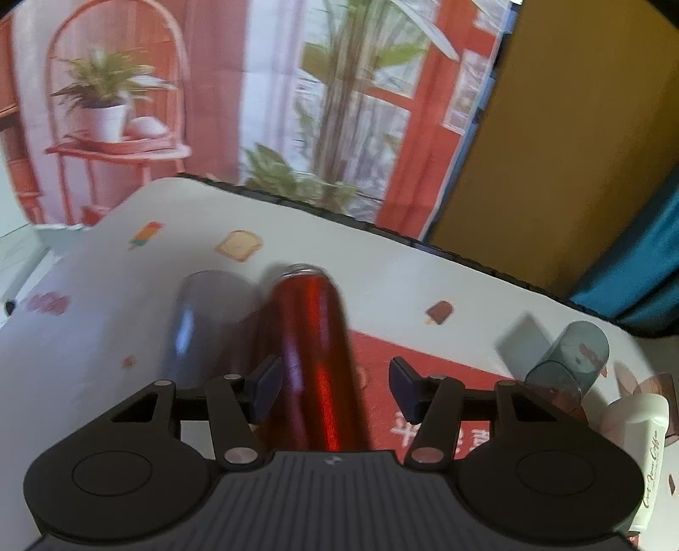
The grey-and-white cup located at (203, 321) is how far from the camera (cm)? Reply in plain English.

The camera's distance to the grey-and-white cup located at (203, 321) comes out to 18.4 centimetres.

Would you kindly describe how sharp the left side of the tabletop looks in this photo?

Somewhat blurry and hazy

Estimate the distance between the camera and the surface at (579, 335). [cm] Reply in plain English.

The camera sees the surface at (579, 335) at a depth of 24.5 centimetres.

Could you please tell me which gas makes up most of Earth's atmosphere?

Nitrogen makes up most of Earth's atmosphere.

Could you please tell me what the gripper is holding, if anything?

Nothing; its jaws are open

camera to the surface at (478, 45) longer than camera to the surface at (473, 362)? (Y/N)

Y

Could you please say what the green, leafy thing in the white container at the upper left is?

It is a potted plant.

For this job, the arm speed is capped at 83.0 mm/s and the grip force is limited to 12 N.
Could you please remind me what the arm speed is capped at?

The arm speed is capped at 83.0 mm/s.

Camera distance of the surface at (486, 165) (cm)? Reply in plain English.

The distance from the camera to the surface at (486, 165) is 44.2 centimetres.

